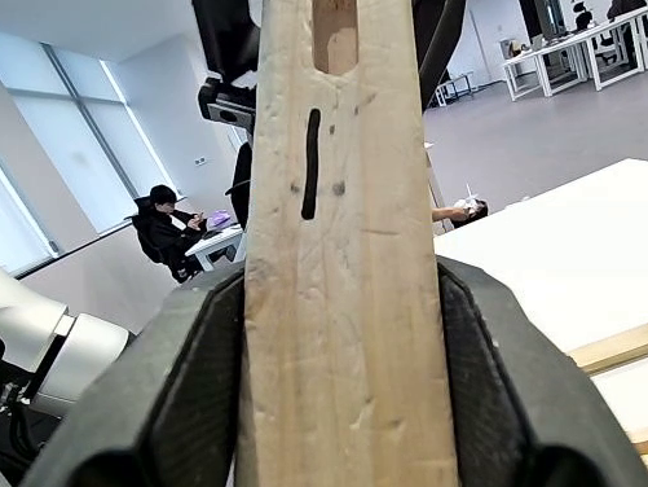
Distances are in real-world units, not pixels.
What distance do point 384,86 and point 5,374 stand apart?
336 millimetres

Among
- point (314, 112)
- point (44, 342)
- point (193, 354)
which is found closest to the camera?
point (193, 354)

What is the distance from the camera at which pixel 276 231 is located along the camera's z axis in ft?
0.263

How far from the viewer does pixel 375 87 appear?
0.086 metres

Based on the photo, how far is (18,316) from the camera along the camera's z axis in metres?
0.280

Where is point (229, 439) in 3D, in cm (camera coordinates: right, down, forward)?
(-1.7, 3.6, 7.1)

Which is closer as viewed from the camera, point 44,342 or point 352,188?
point 352,188

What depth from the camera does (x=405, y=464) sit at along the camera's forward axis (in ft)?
0.220

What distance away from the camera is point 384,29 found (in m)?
0.089

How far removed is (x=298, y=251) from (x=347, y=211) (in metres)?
0.013

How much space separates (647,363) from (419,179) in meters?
0.360

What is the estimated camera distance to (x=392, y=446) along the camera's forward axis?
2.70 inches

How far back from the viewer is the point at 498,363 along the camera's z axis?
56 mm

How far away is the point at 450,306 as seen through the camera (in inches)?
2.78

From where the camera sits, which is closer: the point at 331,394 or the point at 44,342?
the point at 331,394

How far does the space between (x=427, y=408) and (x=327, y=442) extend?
1.9 cm

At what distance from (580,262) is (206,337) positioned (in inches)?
21.73

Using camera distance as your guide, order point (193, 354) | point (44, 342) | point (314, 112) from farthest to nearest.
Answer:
point (44, 342) → point (314, 112) → point (193, 354)

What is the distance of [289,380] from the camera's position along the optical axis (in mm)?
74

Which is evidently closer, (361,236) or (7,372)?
(361,236)

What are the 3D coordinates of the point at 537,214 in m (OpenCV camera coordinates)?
(0.366, -0.050, 0.670)

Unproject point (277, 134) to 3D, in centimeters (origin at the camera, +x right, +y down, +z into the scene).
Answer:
(-1.0, -2.3, 8.4)

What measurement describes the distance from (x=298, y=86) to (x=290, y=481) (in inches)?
3.09
